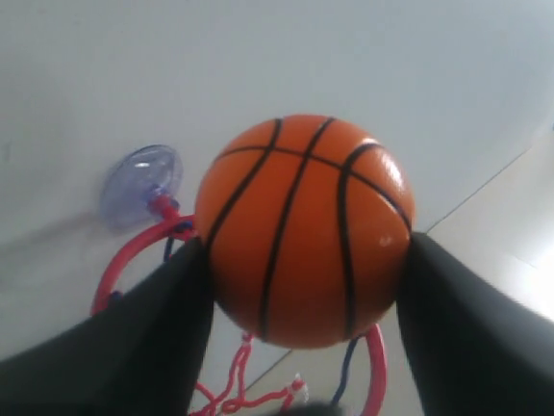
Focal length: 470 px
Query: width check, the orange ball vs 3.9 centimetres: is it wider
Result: Yes.
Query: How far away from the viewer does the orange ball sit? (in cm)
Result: 10.2 centimetres.
